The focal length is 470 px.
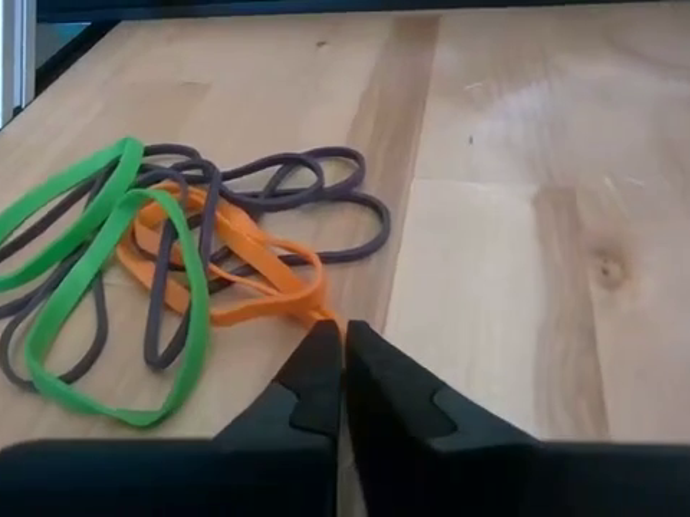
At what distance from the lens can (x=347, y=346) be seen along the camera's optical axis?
0.311ft

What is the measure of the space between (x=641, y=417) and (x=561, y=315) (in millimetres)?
26

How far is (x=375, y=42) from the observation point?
0.214 m

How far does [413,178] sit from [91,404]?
10.9 centimetres

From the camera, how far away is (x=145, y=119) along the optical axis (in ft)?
0.619

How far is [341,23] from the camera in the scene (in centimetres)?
23.1

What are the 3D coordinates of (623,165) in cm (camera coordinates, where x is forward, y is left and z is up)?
(14.4, -8.1, 2.7)

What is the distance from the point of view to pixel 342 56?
0.680ft

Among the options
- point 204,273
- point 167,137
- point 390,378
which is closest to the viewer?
point 390,378

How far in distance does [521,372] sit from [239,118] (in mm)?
137

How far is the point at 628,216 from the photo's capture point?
131 mm

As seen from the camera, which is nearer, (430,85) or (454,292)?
(454,292)

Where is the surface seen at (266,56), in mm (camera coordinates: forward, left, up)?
(215, 37, 94)

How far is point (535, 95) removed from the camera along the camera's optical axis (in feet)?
0.566

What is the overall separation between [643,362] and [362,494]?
66 millimetres

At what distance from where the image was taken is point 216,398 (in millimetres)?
104

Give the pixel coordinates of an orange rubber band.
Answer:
[222, 273]

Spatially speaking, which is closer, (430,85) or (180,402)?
(180,402)
